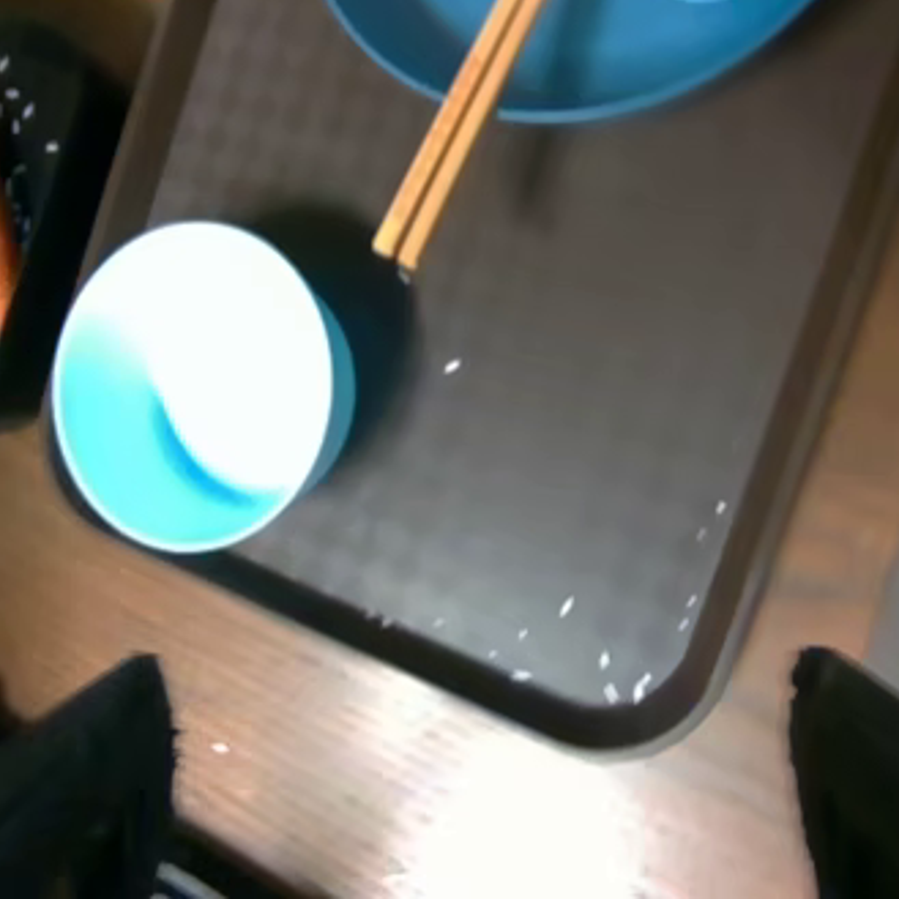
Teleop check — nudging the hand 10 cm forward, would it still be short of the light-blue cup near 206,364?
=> yes
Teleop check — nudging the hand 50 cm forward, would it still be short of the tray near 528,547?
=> no
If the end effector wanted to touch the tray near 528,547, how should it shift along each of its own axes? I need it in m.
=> 0.023 m to the right / 0.115 m down / 0.206 m forward
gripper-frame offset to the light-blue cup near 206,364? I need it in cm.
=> 11.0 cm to the left / 6.9 cm down / 27.5 cm forward
